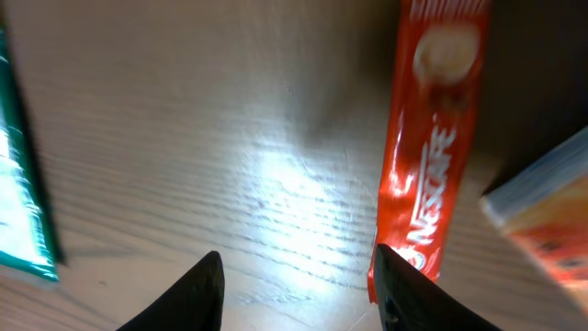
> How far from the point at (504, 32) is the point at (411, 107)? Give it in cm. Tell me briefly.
Straight line: 3.7 centimetres.
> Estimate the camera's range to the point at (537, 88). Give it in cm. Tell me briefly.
About 10.0 centimetres.
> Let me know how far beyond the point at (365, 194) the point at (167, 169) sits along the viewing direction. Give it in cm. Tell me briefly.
Approximately 2.1 centimetres.
